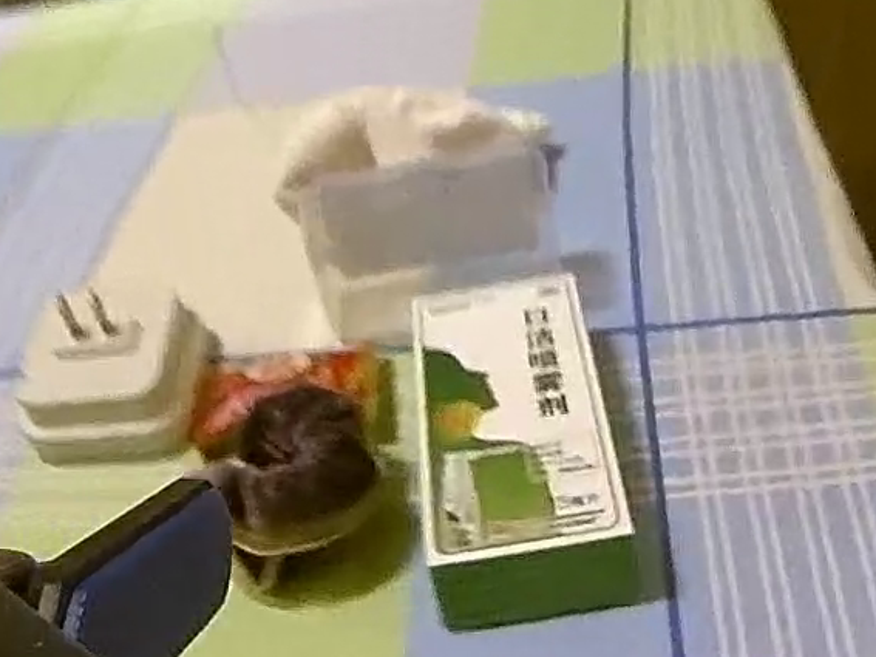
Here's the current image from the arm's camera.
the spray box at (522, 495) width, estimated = 0.055 metres.
